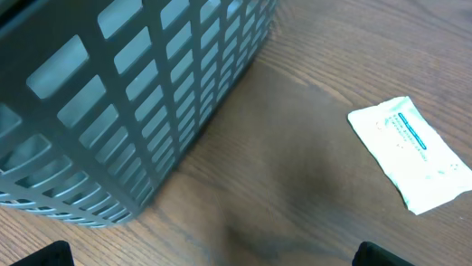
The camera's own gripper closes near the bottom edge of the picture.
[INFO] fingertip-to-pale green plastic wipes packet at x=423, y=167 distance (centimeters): 32.4
